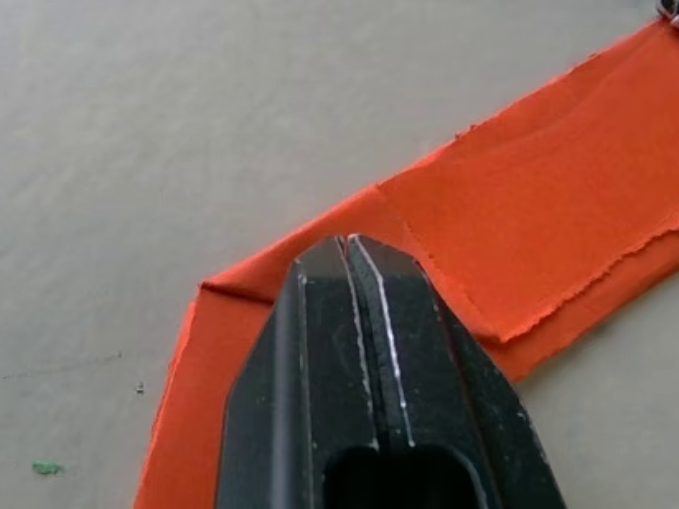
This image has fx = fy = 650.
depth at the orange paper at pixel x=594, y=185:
117 mm.
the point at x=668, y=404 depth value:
105 mm.
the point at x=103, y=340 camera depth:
101 mm.
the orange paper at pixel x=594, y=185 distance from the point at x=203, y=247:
69 mm.
